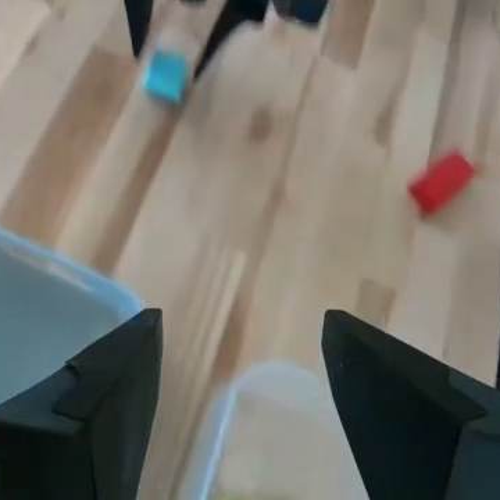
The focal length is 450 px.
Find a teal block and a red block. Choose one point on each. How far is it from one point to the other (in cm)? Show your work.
Teal block: at (165, 78), depth ≈ 34.6 cm
Red block: at (446, 178), depth ≈ 38.0 cm
Gap in the image plane ≈ 24.5 cm
Depth gap = 38.0 - 34.6 = 3.4 cm
Total distance = sqrt(gap in the image plane^2 + depth gap^2) = sqrt(24.5^2 + 3.4^2) = 24.7 cm
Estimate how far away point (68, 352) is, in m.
0.286
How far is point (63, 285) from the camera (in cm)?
29.7
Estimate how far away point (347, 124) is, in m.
0.389
